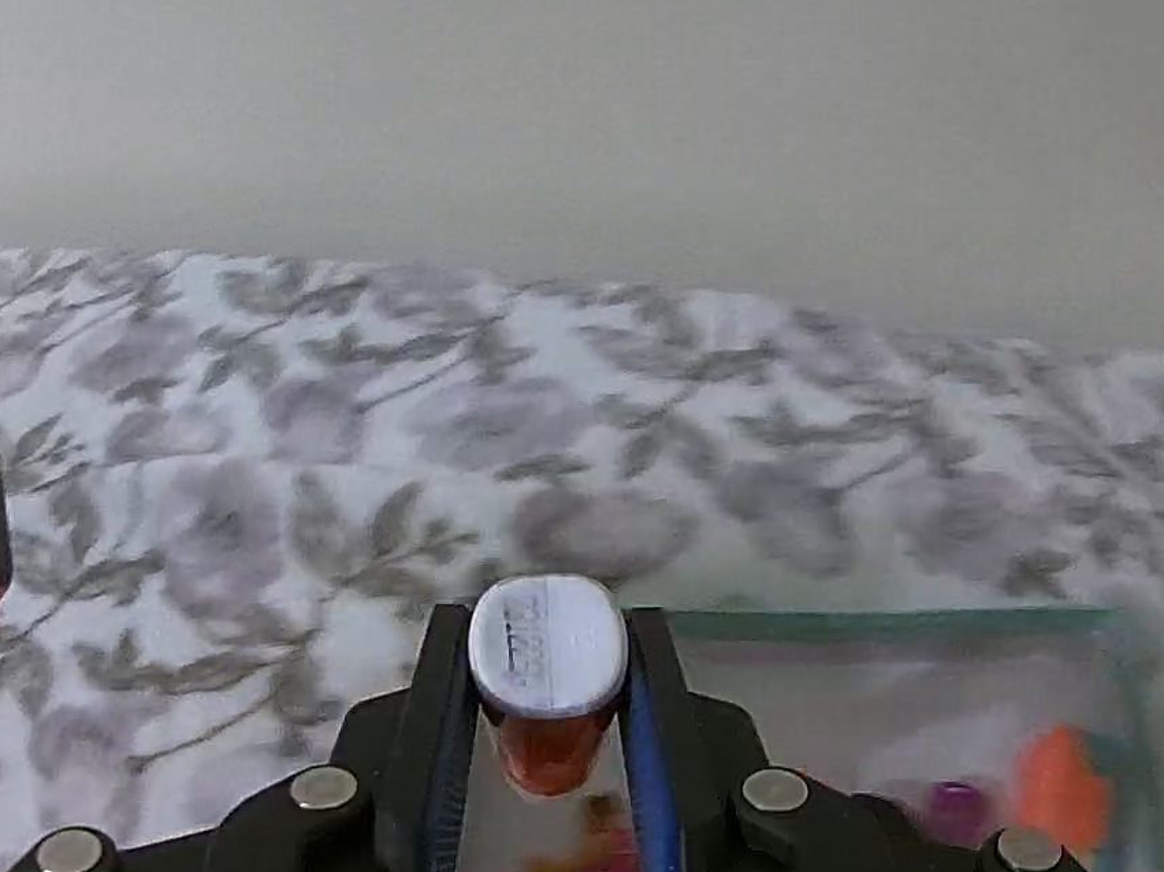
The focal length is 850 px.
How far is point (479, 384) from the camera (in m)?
0.39
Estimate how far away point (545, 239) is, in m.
0.44
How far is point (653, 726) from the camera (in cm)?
9.4
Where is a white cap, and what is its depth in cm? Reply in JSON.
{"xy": [549, 638], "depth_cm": 10.6}
